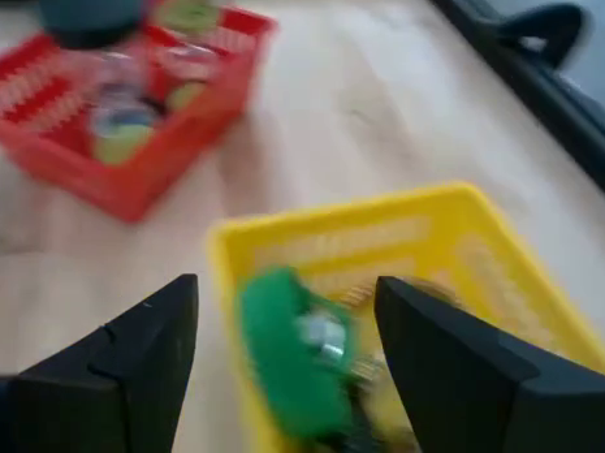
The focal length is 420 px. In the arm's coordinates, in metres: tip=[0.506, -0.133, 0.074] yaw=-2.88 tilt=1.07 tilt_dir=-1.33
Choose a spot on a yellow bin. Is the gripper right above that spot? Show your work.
Yellow bin: pixel (443, 266)
Spot straight below the gripper: (278, 343)
Error right in the image ≈ 0.083 m
Error up in the image ≈ 0.055 m
Image right, in the arm's axes = (cos(yaw), sin(yaw)) = (cos(-2.88), sin(-2.88)) = (-0.966, -0.259)
Image up, in the arm's axes = (-sin(yaw), cos(yaw)) = (0.259, -0.966)
Move = error right × image right + error up × image up = 0.083 × (-0.966, -0.259) + 0.055 × (0.259, -0.966) = (-0.066, -0.075) m
New position = tip + move = (0.506, -0.133) + (-0.066, -0.075) = (0.440, -0.208) m
Distance to move = √((-0.066)² + (-0.075)²) = 0.100 m
Lined up (within 0.02 m)? 0.100 ≥ 0.02, so no
